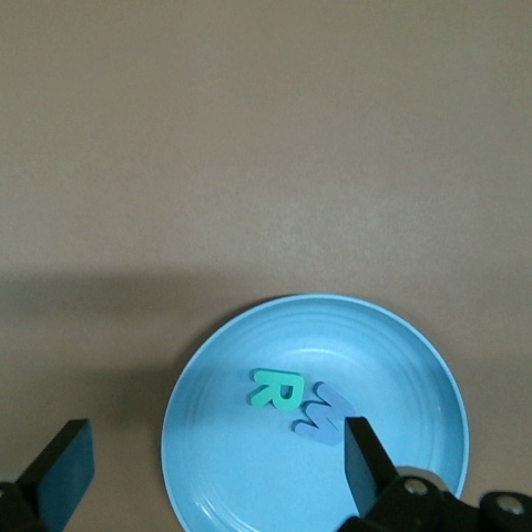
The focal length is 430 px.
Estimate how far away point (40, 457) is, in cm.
12.2
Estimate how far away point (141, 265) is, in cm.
29.3
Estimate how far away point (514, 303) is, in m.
0.302
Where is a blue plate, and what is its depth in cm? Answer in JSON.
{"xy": [223, 488], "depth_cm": 28.8}
